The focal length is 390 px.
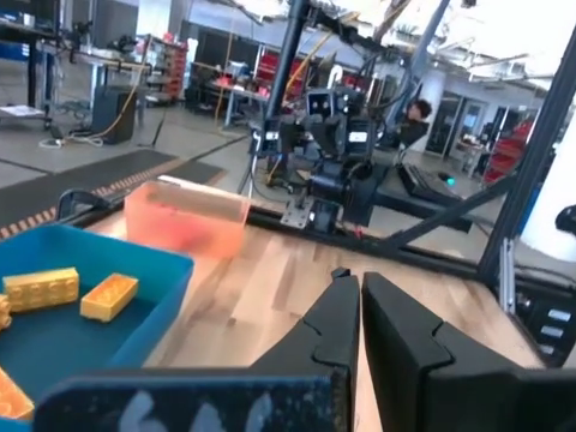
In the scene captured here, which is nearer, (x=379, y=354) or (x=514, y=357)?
(x=379, y=354)

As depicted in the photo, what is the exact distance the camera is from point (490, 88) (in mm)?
3907

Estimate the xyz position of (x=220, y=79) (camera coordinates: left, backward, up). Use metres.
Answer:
(0.806, -4.805, 1.646)

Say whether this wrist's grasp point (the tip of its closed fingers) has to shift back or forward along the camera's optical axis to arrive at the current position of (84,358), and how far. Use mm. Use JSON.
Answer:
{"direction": "forward", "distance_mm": 271}

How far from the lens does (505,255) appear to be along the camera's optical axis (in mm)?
726

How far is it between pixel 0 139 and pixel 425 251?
3.405m

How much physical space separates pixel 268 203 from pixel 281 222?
9.1cm

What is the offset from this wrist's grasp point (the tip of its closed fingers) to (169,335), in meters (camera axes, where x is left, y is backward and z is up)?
(0.142, -0.305, -0.103)

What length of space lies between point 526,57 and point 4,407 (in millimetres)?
4804

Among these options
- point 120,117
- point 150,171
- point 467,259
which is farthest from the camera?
point 120,117

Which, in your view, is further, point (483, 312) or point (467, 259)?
point (467, 259)

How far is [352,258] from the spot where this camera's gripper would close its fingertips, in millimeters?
615

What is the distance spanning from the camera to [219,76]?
15.751 ft

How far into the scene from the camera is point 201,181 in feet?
10.279

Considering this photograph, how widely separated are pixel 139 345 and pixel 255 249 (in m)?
0.277

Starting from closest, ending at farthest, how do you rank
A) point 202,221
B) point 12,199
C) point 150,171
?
point 202,221 < point 12,199 < point 150,171

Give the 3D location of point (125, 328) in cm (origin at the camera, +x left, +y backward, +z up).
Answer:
(17.1, -42.8, -11.9)

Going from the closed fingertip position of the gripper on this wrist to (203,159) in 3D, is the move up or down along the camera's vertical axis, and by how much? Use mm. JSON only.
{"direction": "up", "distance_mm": 536}

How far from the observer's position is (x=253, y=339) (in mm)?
418

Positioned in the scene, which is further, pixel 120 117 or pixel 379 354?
pixel 120 117

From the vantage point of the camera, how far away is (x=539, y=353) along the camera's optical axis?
21.90 inches

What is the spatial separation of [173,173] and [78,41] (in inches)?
77.53

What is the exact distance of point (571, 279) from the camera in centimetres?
79.7

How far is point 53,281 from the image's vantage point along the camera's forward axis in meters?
0.439

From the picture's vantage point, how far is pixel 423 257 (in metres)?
0.762

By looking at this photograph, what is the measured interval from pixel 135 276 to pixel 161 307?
0.410ft

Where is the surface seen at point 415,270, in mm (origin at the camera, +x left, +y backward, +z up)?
(-250, -737, -106)
